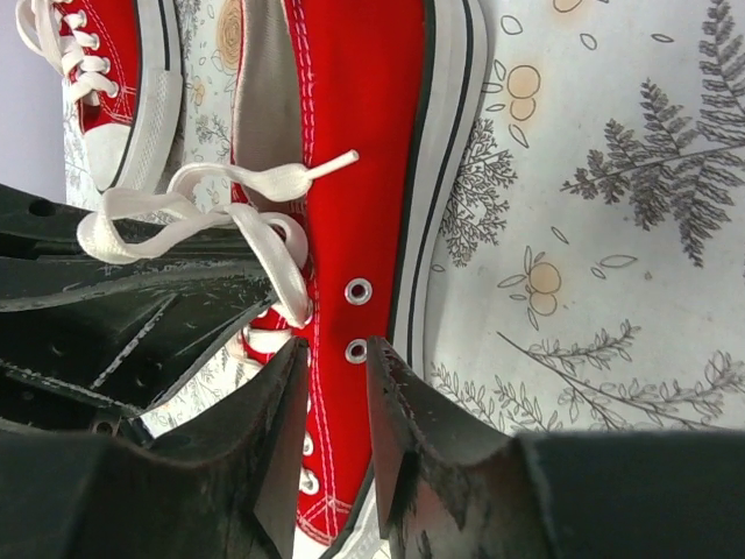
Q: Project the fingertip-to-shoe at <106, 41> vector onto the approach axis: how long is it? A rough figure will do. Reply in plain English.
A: 23 cm from the fingertips.
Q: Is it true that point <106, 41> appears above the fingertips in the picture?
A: Yes.
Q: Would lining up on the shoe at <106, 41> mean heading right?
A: no
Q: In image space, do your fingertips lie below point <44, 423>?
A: No.
